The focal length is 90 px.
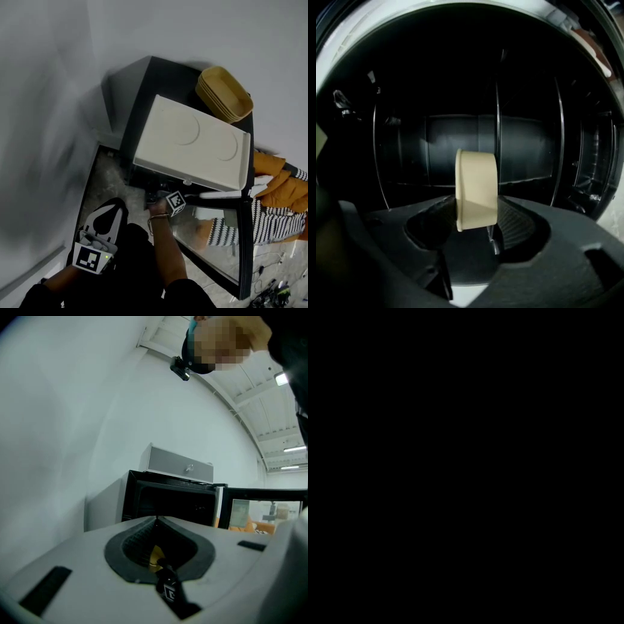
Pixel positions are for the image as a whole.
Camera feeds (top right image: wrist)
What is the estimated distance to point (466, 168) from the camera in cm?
10.1

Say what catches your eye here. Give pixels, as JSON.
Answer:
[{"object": "dark fridge", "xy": [535, 145]}]

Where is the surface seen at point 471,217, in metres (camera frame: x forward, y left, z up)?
(0.091, 0.000, -0.072)

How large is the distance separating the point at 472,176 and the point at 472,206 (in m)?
0.034

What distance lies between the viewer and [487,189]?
96 mm

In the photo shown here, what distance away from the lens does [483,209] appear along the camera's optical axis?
9.2cm

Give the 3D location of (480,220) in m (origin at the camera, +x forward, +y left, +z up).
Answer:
(0.092, -0.011, -0.078)

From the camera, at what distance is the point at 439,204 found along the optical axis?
2.86 inches

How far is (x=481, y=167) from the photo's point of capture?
102 millimetres

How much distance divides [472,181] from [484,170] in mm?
19

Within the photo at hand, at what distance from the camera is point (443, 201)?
0.079m

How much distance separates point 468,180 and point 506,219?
2.20 inches

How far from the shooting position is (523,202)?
0.065m

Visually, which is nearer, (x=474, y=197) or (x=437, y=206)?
(x=437, y=206)

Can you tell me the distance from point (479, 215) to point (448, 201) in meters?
0.039

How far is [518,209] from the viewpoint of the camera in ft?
0.197

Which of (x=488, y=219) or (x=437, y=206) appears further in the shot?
(x=488, y=219)
